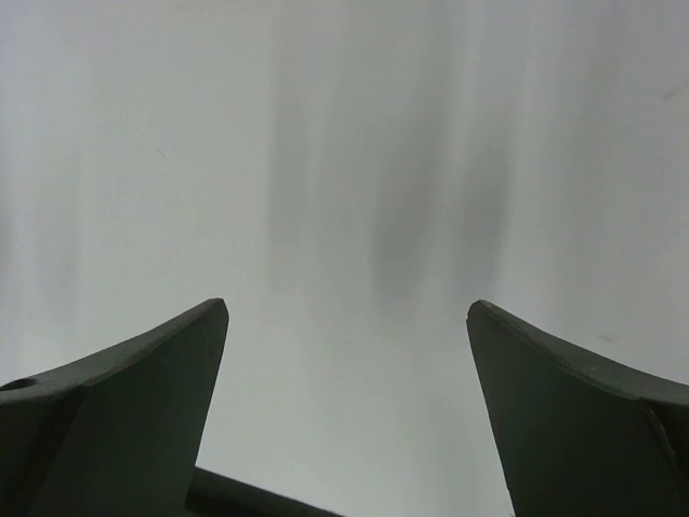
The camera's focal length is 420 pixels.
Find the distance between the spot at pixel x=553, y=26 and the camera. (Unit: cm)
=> Around 23.0 cm.
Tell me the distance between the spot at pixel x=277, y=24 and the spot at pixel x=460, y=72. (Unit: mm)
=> Around 130 mm.
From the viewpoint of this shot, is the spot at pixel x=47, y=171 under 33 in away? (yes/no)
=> Yes.
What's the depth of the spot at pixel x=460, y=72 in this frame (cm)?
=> Around 24.8 cm.
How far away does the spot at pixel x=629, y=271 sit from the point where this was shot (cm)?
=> Around 23.0 cm.
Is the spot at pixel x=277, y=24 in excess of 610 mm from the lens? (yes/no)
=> No.
